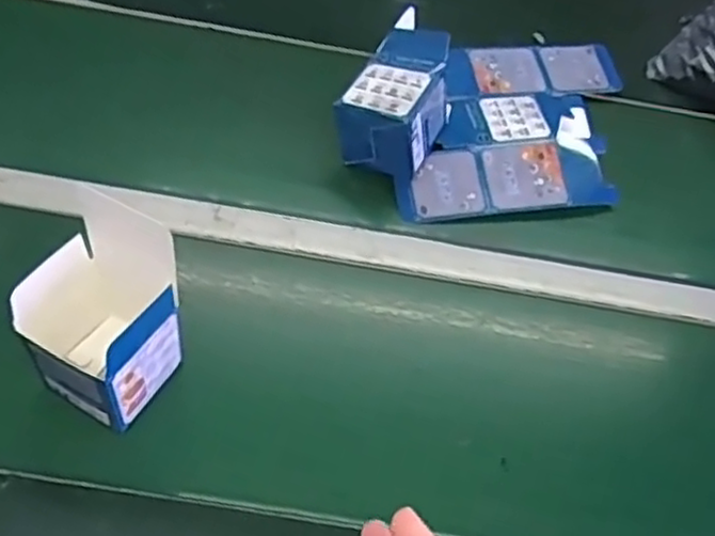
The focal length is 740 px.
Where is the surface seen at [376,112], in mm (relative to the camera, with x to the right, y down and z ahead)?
(18, -149, 710)

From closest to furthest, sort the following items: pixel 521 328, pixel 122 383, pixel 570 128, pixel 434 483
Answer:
pixel 122 383
pixel 434 483
pixel 521 328
pixel 570 128

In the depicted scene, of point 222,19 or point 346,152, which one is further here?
point 222,19

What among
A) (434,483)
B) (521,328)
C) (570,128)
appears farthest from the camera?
(570,128)

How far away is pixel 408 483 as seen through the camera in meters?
0.63

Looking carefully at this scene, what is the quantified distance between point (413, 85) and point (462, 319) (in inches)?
9.00

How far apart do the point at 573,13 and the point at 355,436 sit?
72.7 cm

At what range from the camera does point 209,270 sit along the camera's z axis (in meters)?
0.69

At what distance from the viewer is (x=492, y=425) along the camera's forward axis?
628mm

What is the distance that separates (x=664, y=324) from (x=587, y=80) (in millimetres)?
305

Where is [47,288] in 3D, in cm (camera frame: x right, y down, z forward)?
(-23.1, 1.6, 55.4)

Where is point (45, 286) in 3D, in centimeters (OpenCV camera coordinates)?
(-23.1, 1.4, 55.0)

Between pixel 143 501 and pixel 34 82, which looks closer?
pixel 143 501

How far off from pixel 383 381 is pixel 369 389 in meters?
0.01

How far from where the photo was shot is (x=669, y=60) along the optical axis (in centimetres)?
86.3

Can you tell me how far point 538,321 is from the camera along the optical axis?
70.2 cm

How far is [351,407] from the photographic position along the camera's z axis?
64.7cm

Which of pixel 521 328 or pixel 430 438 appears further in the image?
pixel 521 328

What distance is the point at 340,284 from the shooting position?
2.338 feet

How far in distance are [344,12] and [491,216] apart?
1.080 ft

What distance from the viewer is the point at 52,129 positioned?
0.85 metres

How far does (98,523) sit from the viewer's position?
569 mm

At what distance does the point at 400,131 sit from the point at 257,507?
0.36m
